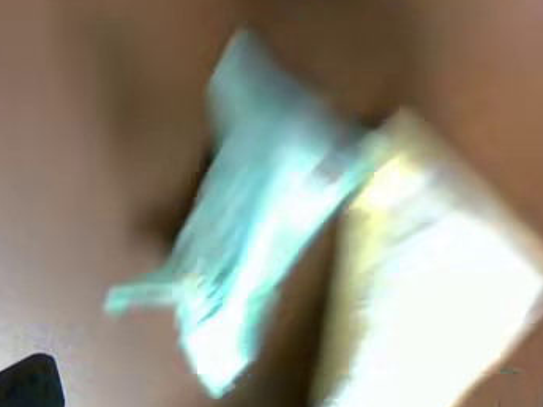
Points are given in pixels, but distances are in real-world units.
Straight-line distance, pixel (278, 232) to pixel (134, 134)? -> ~7.9 centimetres
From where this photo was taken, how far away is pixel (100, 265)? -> ~23.4 centimetres
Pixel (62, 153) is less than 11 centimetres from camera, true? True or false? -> False
